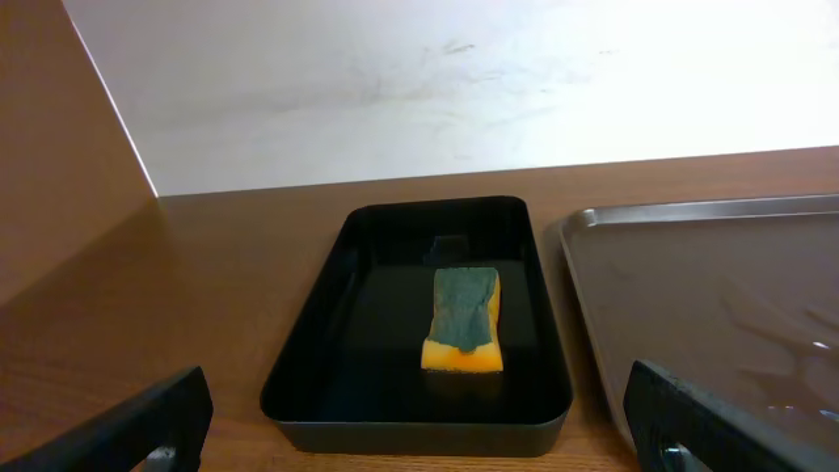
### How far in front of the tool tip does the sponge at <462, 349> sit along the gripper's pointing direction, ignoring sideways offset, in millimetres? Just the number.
158

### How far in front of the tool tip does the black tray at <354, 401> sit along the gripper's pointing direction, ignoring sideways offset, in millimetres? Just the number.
147

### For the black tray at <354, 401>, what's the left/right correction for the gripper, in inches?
1.8 left

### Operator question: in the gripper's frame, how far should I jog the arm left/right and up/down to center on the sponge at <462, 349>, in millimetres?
29 right; 126 down

